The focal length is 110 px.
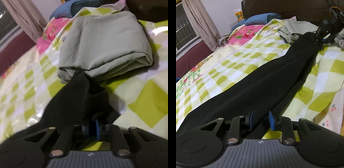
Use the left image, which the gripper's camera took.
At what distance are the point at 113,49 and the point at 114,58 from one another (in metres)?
0.02

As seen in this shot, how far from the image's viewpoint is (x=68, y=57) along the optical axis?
0.772 feet

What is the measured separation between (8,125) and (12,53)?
192.8cm

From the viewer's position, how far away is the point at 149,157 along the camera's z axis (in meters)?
0.04

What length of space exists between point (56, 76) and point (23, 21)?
194.7cm

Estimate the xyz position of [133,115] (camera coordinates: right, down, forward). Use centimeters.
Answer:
(6.2, 3.9, 12.8)

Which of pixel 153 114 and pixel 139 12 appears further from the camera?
pixel 139 12

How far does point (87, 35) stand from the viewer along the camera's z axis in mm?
259

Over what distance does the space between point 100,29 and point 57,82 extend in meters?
0.18

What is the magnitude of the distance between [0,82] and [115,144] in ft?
3.74

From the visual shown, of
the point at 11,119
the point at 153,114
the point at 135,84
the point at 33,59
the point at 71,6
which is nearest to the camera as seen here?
the point at 153,114

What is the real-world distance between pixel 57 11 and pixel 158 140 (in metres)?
0.86

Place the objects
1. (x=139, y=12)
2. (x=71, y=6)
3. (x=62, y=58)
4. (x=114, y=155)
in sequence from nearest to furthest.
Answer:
(x=114, y=155) → (x=62, y=58) → (x=139, y=12) → (x=71, y=6)

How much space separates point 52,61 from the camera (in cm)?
45.3

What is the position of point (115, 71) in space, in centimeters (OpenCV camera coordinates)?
(5.5, -2.3, 19.3)

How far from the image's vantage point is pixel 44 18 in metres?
1.84

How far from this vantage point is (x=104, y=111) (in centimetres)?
13.3

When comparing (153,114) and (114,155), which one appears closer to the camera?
(114,155)

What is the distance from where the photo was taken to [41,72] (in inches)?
17.54

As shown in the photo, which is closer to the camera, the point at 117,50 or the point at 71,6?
the point at 117,50

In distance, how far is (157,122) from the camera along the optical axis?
0.10 metres

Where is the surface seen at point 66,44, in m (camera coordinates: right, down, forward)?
(-0.042, -0.094, 0.257)

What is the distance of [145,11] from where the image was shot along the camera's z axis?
1.235ft
